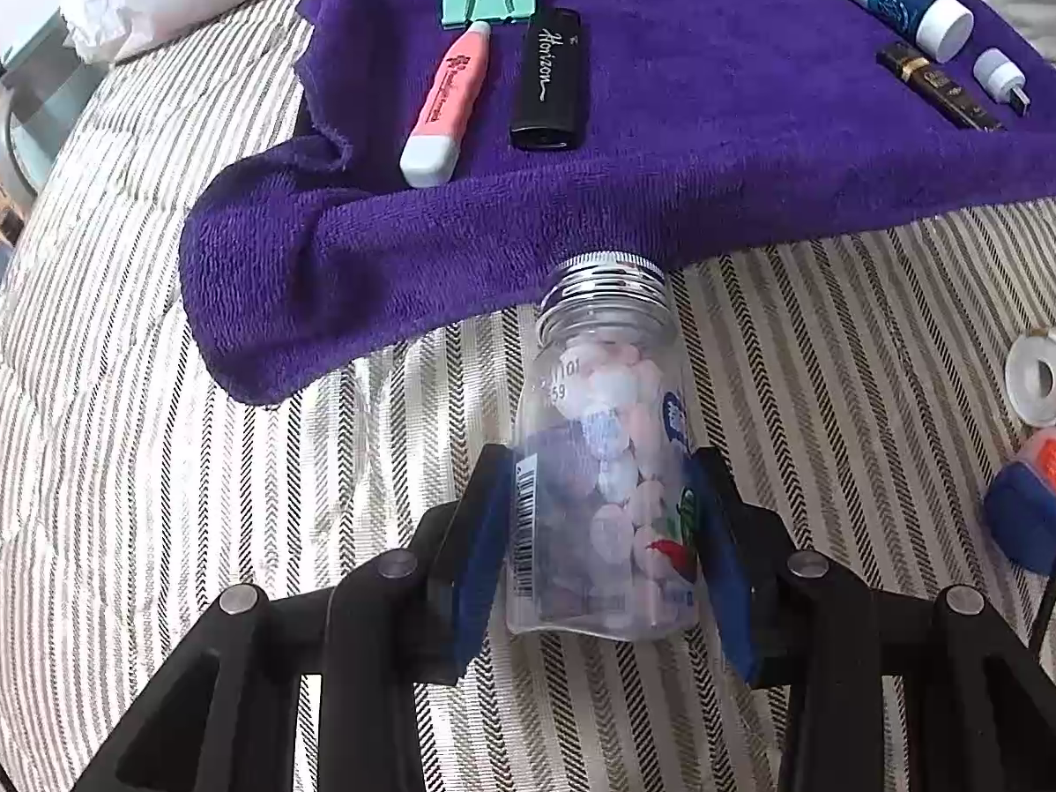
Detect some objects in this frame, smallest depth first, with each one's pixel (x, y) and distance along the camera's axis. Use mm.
pink correction pen: [431, 153], 156 mm
black lighter: [549, 111], 166 mm
black lighter: [907, 63], 198 mm

